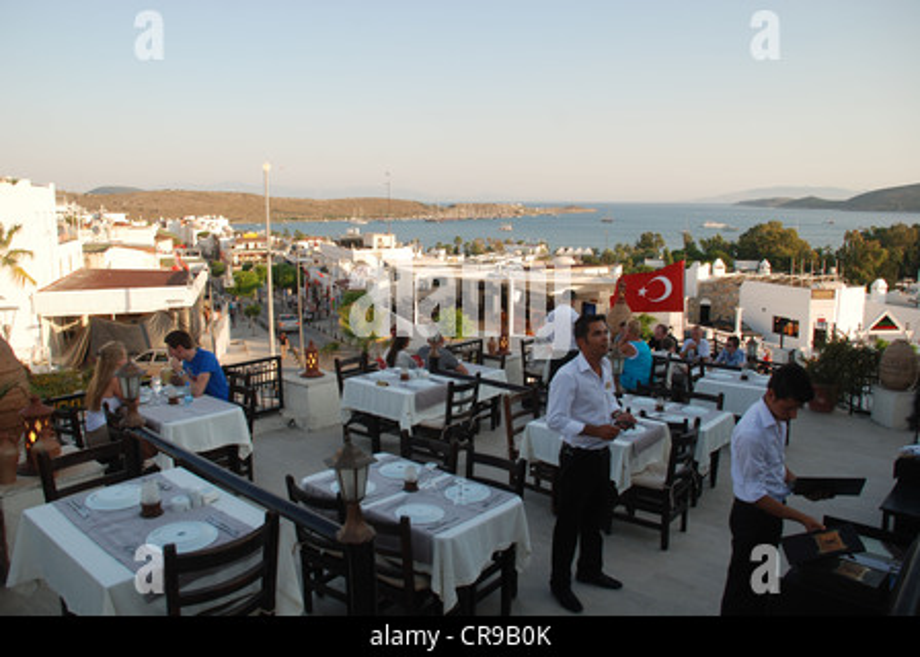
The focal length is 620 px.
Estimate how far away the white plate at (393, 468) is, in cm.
440.2
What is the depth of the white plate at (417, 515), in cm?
368.4
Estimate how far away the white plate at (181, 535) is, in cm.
323.9
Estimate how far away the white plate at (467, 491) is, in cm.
400.4
